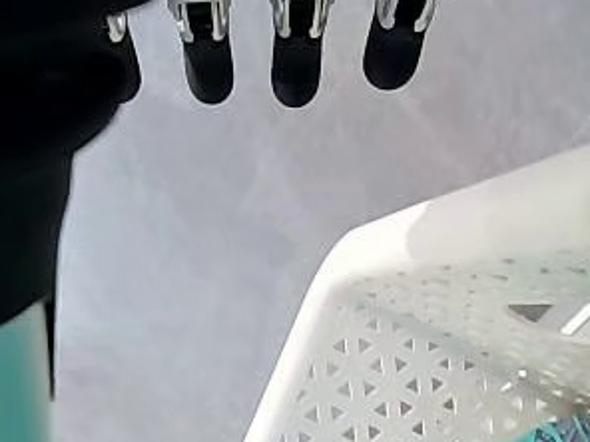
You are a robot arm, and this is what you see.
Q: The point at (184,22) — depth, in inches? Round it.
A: about 6 inches
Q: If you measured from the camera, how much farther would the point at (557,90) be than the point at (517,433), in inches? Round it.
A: about 4 inches
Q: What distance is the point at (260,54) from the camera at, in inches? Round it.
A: about 16 inches
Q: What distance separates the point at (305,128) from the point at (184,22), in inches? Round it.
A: about 11 inches
